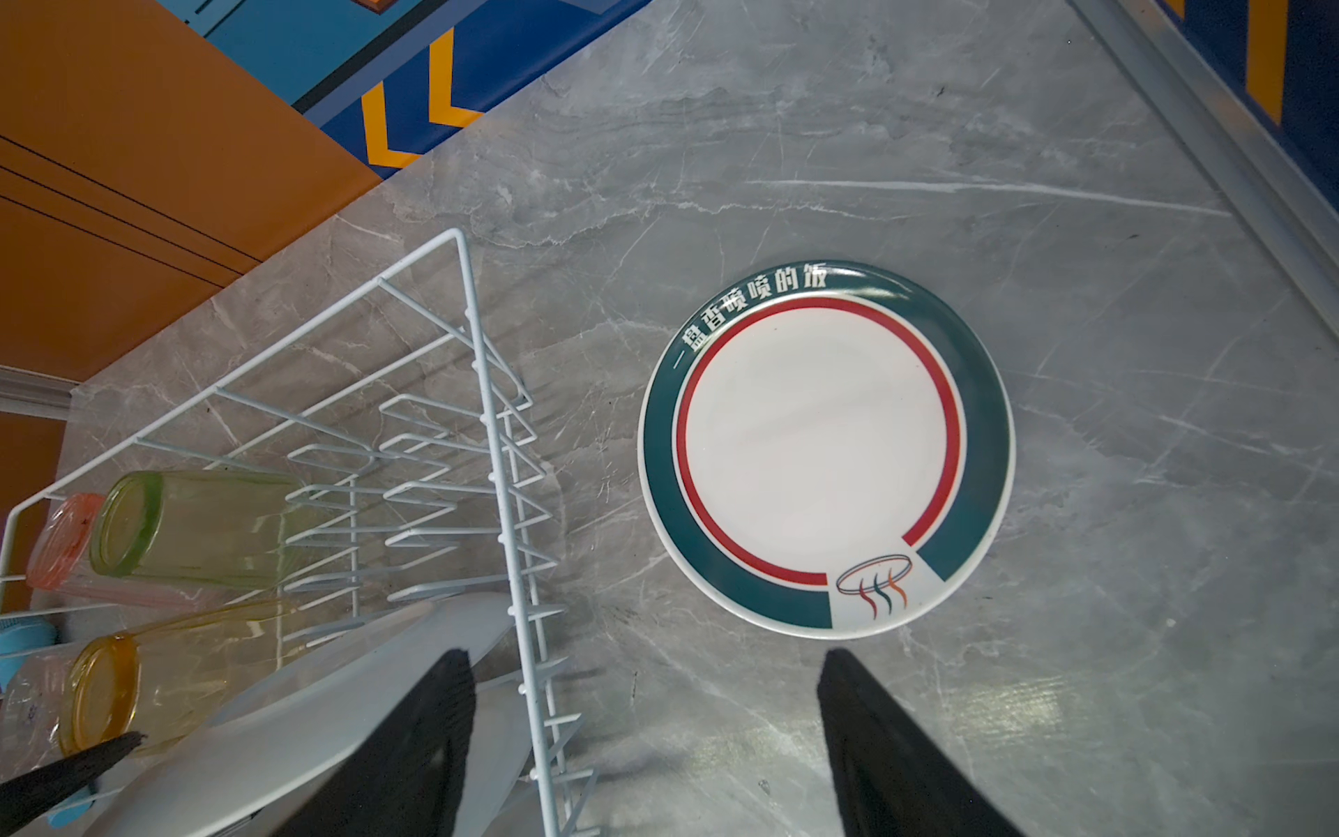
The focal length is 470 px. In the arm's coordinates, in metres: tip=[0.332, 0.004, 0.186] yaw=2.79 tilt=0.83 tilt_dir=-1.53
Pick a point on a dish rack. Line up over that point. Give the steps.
Dish rack: pixel (369, 425)
Spot straight below the gripper: (769, 600)
Gap right in the image ≈ -0.330 m
Gap up in the image ≈ 0.120 m
Image right, in the arm's axes = (cos(yaw), sin(yaw)) = (cos(2.79), sin(2.79)) = (-0.939, 0.344)
Image up, in the arm's axes = (-sin(yaw), cos(yaw)) = (-0.344, -0.939)
Move = gap right × image right + gap up × image up = -0.330 × (-0.939, 0.344) + 0.120 × (-0.344, -0.939) = (0.269, -0.226) m
Goal = tip + move = (0.332, 0.004) + (0.269, -0.226) = (0.601, -0.222) m
Length of the move = √(0.269² + (-0.226)²) = 0.351 m
Lined up to begin with (within 0.02 m)? 0.351 ≥ 0.02, so no
